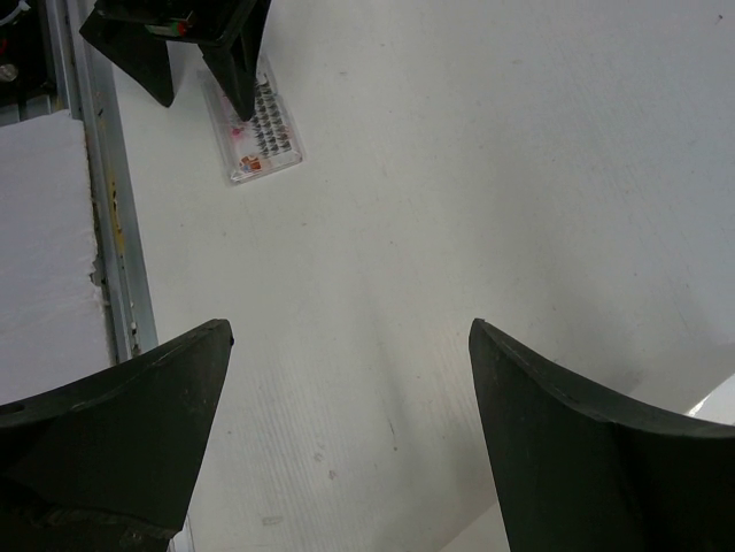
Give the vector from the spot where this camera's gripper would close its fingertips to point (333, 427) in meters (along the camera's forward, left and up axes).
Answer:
(0.174, 0.018, -0.087)

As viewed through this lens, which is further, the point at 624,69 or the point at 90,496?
the point at 624,69

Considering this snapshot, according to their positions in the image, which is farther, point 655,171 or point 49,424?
point 655,171

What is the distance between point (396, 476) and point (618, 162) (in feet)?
0.979

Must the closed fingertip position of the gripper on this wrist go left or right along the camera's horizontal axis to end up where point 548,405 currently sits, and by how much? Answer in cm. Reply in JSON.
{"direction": "right", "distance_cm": 4.1}

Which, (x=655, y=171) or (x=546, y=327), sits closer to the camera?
(x=546, y=327)

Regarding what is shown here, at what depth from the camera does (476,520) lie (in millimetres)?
303

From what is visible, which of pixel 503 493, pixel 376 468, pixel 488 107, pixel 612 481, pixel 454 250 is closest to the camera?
pixel 612 481

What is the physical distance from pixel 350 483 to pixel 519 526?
0.232 metres

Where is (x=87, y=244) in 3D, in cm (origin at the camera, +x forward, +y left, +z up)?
(36.9, 23.2, 3.2)

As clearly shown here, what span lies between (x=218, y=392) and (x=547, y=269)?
275 millimetres

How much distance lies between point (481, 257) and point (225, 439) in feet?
0.770

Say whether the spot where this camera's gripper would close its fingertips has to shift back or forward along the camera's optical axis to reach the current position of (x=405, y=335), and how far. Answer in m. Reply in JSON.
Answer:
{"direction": "forward", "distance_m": 0.187}

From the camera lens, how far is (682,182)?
35.2 centimetres

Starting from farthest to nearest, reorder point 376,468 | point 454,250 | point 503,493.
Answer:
point 454,250 → point 376,468 → point 503,493

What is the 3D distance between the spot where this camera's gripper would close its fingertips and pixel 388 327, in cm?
19.1

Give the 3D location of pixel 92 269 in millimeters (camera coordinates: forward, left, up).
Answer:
(363, 224, 11)

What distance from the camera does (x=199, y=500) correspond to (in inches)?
12.49

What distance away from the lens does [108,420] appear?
81 millimetres

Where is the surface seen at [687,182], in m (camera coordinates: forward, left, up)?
(0.352, -0.253, 0.079)

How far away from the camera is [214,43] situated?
29.7 cm

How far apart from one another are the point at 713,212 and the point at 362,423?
1.031 feet

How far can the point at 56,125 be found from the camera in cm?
40.3

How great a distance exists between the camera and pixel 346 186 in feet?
1.211

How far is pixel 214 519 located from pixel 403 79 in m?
0.378

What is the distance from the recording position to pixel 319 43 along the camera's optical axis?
406mm

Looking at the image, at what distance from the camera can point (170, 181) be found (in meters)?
0.381
